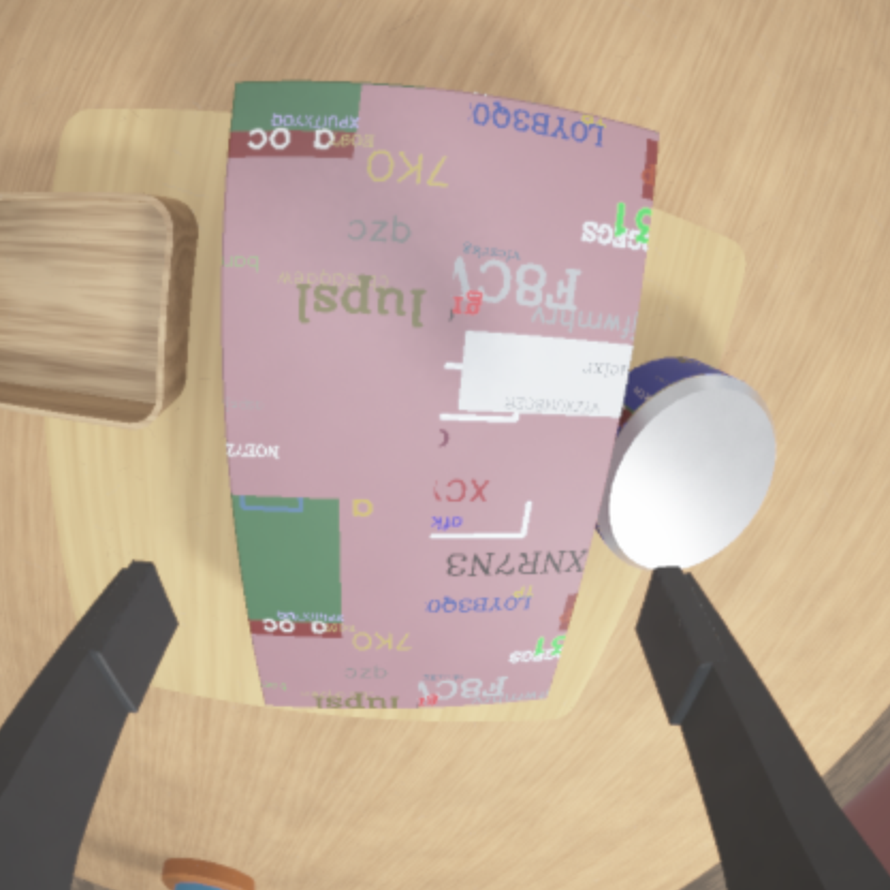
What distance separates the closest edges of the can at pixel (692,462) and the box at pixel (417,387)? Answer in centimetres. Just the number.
1

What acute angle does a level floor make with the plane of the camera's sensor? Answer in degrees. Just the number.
24

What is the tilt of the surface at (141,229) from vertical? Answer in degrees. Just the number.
90

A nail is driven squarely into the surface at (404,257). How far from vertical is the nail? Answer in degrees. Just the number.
0

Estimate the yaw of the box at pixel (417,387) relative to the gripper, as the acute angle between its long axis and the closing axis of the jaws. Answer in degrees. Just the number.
85

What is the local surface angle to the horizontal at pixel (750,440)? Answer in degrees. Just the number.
0

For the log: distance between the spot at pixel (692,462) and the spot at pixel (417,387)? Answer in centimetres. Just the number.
11

